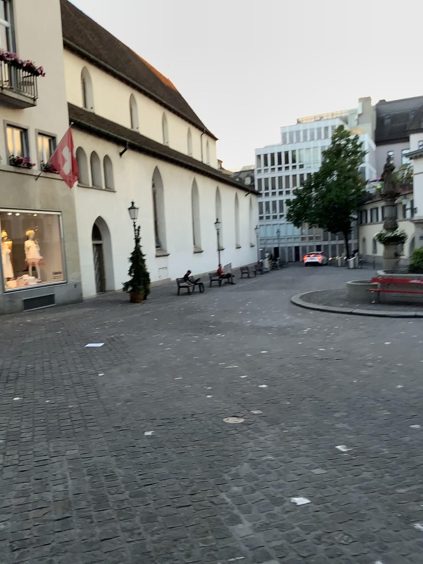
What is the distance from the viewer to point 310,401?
476 centimetres

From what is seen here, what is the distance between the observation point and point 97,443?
3.72 meters

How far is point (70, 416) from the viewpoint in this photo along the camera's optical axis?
14.5 feet

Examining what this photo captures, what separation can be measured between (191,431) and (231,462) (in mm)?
706

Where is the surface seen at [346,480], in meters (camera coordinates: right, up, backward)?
(0.86, -1.31, -2.99)

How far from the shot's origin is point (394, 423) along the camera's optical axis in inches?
161

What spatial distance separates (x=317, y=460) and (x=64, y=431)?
6.99 feet

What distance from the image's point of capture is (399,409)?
4449 millimetres

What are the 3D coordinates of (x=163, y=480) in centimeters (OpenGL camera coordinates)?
(-31, -132, -303)

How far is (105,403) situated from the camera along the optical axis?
4766mm

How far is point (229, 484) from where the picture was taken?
2945 millimetres

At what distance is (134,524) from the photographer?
2523 millimetres

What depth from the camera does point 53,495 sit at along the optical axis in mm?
2859

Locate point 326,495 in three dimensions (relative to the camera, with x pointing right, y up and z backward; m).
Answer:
(0.69, -1.31, -2.79)
